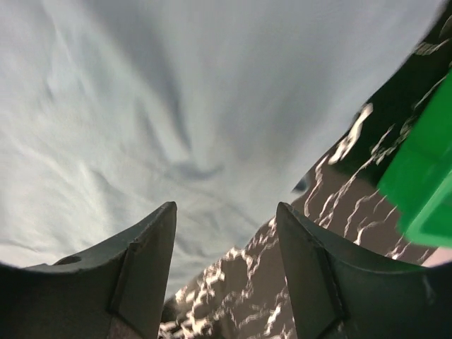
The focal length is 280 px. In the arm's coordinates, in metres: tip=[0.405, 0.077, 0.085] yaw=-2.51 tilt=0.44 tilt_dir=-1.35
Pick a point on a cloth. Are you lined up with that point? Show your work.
Cloth: at (140, 104)
Where the gripper would land: (208, 154)
Offset right in the image ≈ -0.045 m
Offset up in the image ≈ 0.042 m
Image right, in the arm's axes = (cos(yaw), sin(yaw)) = (cos(-2.51), sin(-2.51)) = (-0.807, -0.590)
Image up, in the arm's axes = (-sin(yaw), cos(yaw)) = (0.590, -0.807)
Move = offset right * image right + offset up * image up = -0.045 * (-0.807, -0.590) + 0.042 * (0.590, -0.807) = (0.061, -0.007) m
New position = tip + move = (0.405, 0.077) + (0.061, -0.007) = (0.466, 0.070) m
Length of the move = sqrt(0.061^2 + (-0.007)^2) = 0.061 m
Lined up (within 0.02 m)? 0.061 >= 0.02, so no
